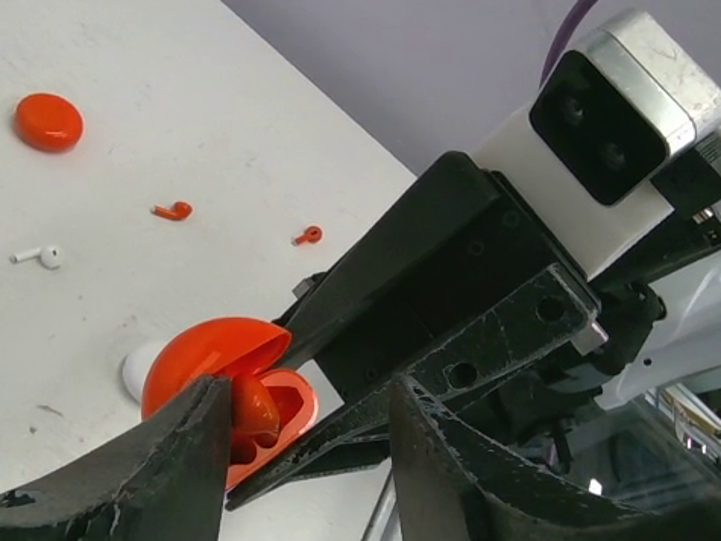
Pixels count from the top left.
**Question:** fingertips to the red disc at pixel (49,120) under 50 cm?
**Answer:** Yes

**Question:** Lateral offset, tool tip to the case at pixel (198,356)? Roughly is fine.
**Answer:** 3 cm to the left

